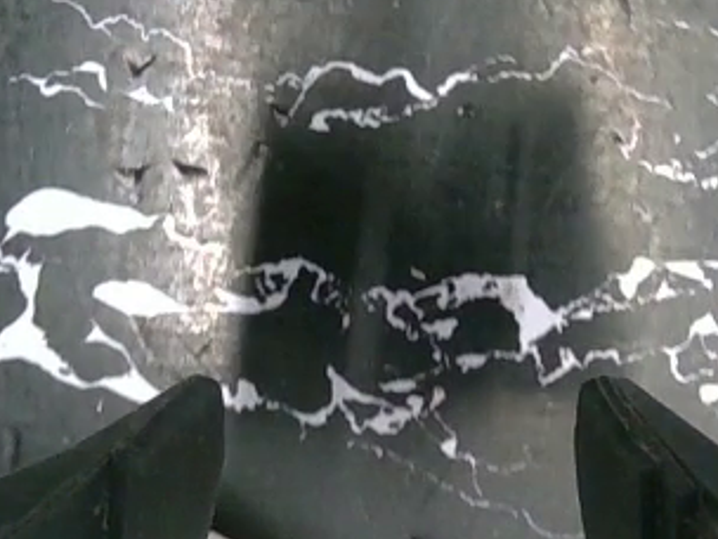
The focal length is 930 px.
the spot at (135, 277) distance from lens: 0.18 metres
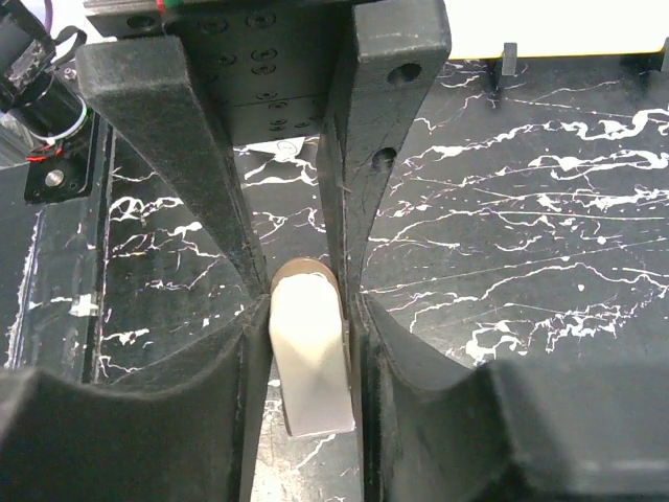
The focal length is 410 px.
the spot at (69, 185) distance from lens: 0.43 metres
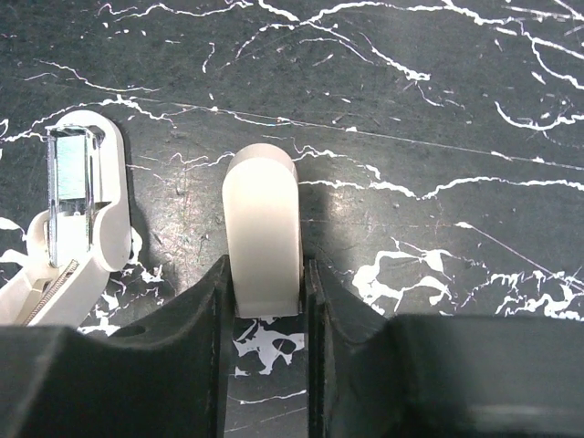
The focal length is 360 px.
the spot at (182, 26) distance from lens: 0.15 metres
